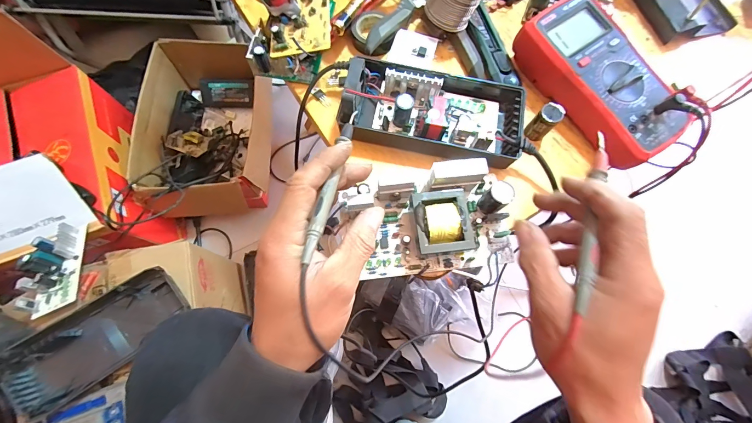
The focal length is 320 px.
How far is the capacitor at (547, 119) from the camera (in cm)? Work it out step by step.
Opposite edges: (526, 138), (560, 105)
Real size ≈ 4.8 cm
Apparent size = √((560 − 526)² + (138 − 105)²) = 47 px
Depth = focal length × real size ÷ apparent size = 320 × 4.8 ÷ 47 = 32.7 cm
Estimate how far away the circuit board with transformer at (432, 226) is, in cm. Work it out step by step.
Opposite edges: (327, 238), (508, 213)
Real size ≈ 16.4 cm
Apparent size = √((508 − 327)² + (238 − 213)²) = 183 px
Depth = focal length × real size ÷ apparent size = 320 × 16.4 ÷ 183 = 28.7 cm
